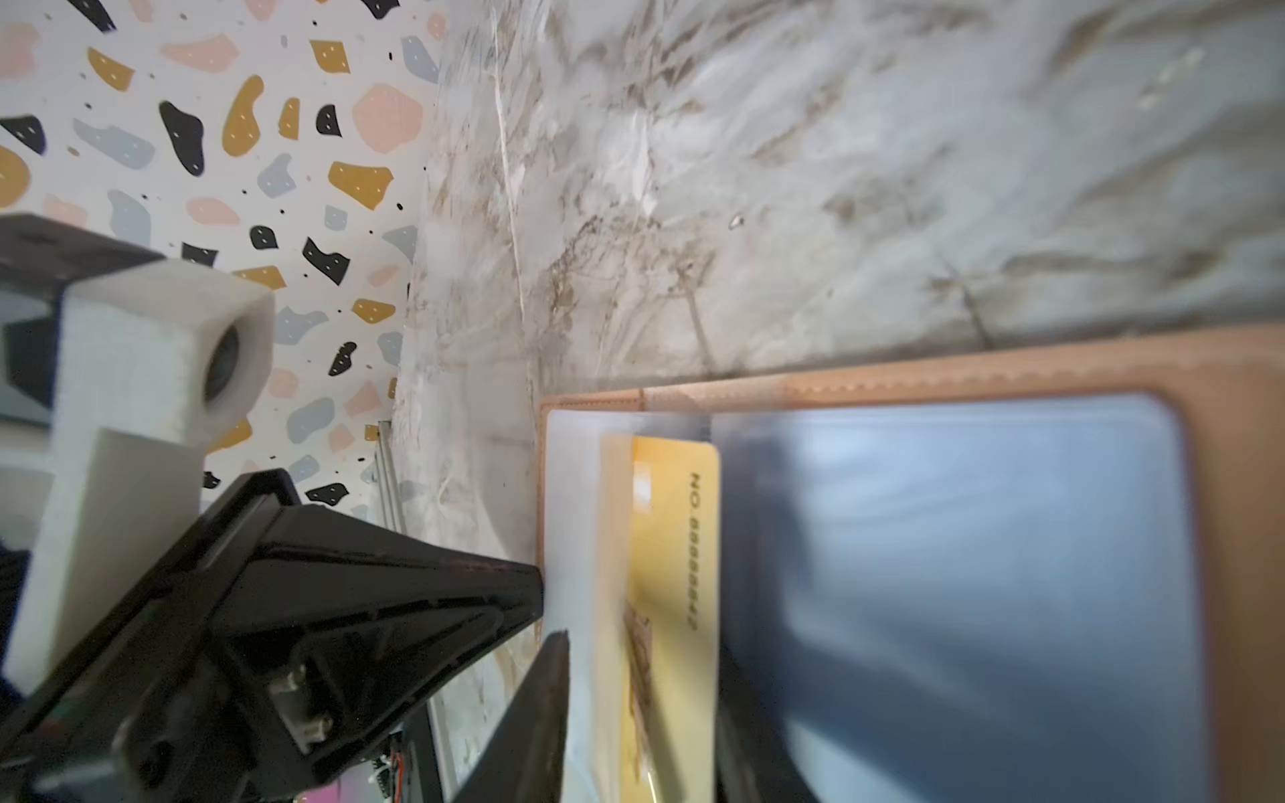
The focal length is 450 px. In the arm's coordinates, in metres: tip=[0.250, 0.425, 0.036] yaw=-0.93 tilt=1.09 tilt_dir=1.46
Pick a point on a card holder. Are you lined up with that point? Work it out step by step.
Card holder: pixel (972, 373)
Going straight down, the gripper lands at: (636, 655)
Error right in the picture ≈ 0.061 m
Error up in the picture ≈ 0.048 m
Picture right, in the arm's axes = (cos(yaw), sin(yaw)) = (cos(-0.93), sin(-0.93)) = (0.598, -0.802)
Picture up, in the arm's axes = (-sin(yaw), cos(yaw)) = (0.802, 0.598)
Move = error right × picture right + error up × picture up = 0.061 × (0.598, -0.802) + 0.048 × (0.802, 0.598) = (0.075, -0.020) m
Target = tip + move = (0.250, 0.425) + (0.075, -0.020) = (0.325, 0.405) m
Distance to move = √(0.075² + (-0.020)²) = 0.078 m
Lined up (within 0.02 m)? 0.078 ≥ 0.02, so no
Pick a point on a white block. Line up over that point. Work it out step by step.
White block: pixel (153, 363)
Going straight down, the gripper lands at: (636, 655)
Error right in the picture ≈ -0.026 m
Error up in the picture ≈ 0.052 m
Picture right, in the arm's axes = (cos(yaw), sin(yaw)) = (cos(-0.93), sin(-0.93)) = (0.598, -0.802)
Picture up, in the arm's axes = (-sin(yaw), cos(yaw)) = (0.802, 0.598)
Move = error right × picture right + error up × picture up = -0.026 × (0.598, -0.802) + 0.052 × (0.802, 0.598) = (0.026, 0.052) m
Target = tip + move = (0.250, 0.425) + (0.026, 0.052) = (0.276, 0.477) m
Distance to move = √(0.026² + 0.052²) = 0.058 m
Already lined up (within 0.02 m)? 0.058 ≥ 0.02, so no
